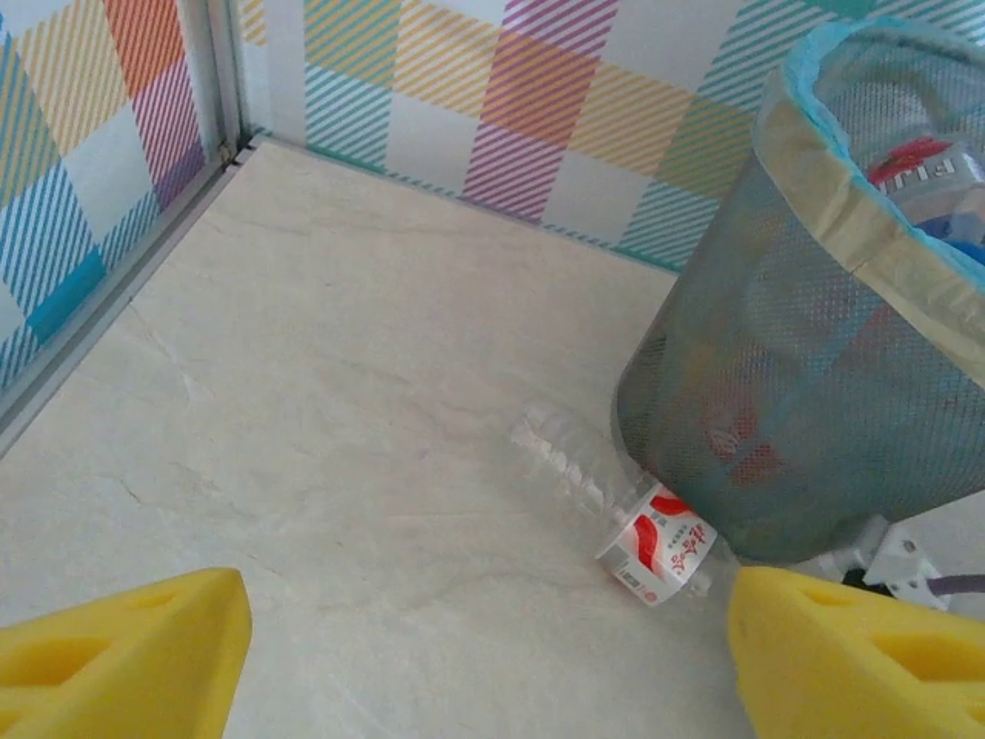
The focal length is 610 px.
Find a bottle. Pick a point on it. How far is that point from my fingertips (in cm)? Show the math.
Where the fingertips would meet: at (488, 600), depth ~ 9.3 cm
Bottle: at (641, 531), depth ~ 38.1 cm
Forward = object depth - fingertip depth = 38.1 - 9.3 = 28.8 cm
Right of the fingertips ~ 9.9 cm
Down from the fingertips ~ 6.6 cm
Distance = sqrt(forward**2 + right**2 + down**2) = sqrt(28.8**2 + 9.9**2 + 6.6**2) = 31.2 cm
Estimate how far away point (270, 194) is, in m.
0.569
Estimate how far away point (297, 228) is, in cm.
55.1
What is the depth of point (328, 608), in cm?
37.2
